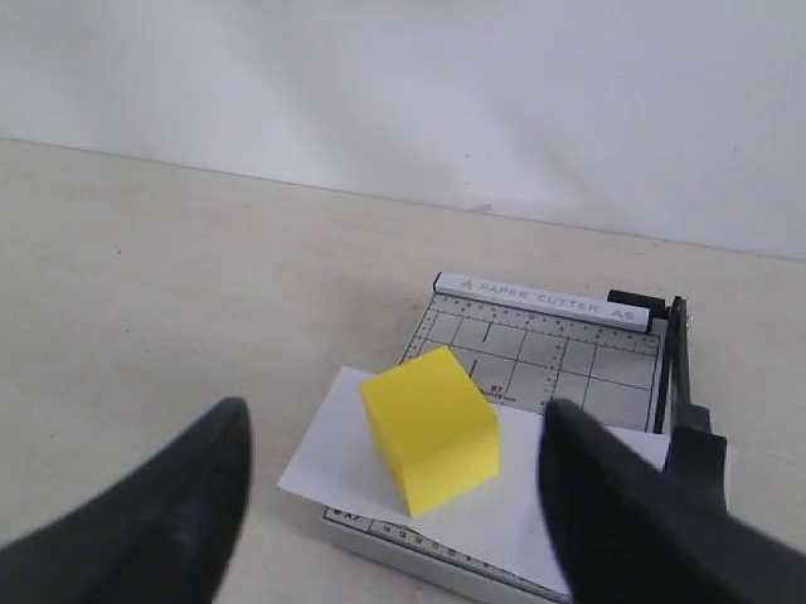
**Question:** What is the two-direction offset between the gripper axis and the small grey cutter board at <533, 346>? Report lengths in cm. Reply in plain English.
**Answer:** Shift 10.3 cm to the right and 13.2 cm down.

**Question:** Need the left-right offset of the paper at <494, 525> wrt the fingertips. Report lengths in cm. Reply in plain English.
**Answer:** Just about 5.8 cm to the right.

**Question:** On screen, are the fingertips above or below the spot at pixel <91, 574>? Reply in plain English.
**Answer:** In the image, the fingertips are above the spot at pixel <91, 574>.

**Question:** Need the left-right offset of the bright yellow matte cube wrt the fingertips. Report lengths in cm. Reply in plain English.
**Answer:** Just about 2.2 cm to the right.

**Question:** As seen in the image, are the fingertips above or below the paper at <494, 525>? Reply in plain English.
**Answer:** The fingertips appear above the paper at <494, 525> in the image.

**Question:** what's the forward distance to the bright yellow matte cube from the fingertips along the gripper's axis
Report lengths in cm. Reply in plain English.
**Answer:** Approximately 19.6 cm.

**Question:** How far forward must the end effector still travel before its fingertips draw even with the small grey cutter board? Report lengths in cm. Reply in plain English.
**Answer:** 30.7 cm ahead.

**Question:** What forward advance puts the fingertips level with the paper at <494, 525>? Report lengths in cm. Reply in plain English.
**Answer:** The paper at <494, 525> is 18.7 cm ahead.

